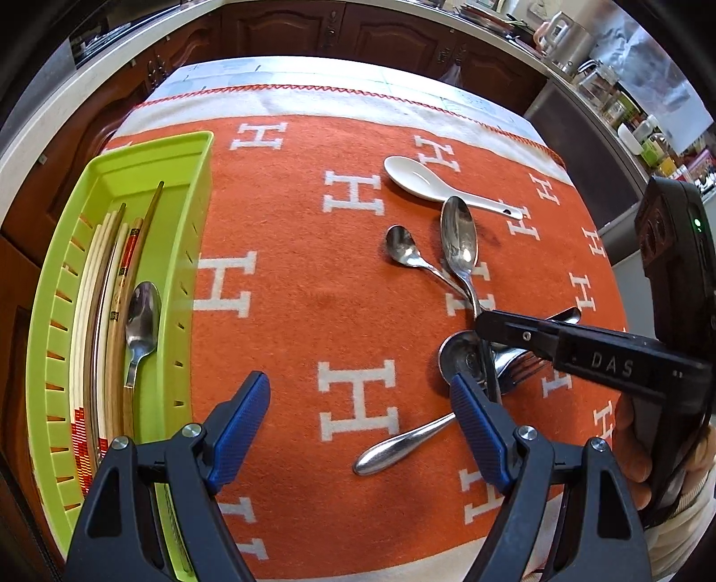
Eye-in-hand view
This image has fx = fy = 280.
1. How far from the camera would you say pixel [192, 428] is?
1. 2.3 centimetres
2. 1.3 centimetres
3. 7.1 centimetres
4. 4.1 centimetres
3. 7.1 centimetres
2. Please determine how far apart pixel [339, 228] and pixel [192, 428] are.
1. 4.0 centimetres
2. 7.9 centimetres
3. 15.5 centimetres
3. 15.5 centimetres
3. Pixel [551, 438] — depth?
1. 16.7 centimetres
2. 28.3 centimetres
1. 16.7 centimetres
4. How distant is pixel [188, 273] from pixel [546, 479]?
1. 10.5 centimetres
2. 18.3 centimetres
2. 18.3 centimetres
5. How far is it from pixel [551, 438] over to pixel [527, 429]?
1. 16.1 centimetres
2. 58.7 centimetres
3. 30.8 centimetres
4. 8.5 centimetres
1. 16.1 centimetres
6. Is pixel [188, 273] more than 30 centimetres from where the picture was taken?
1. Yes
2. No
2. No
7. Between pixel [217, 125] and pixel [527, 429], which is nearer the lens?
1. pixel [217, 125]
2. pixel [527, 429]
2. pixel [527, 429]
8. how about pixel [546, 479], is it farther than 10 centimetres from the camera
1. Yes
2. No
2. No
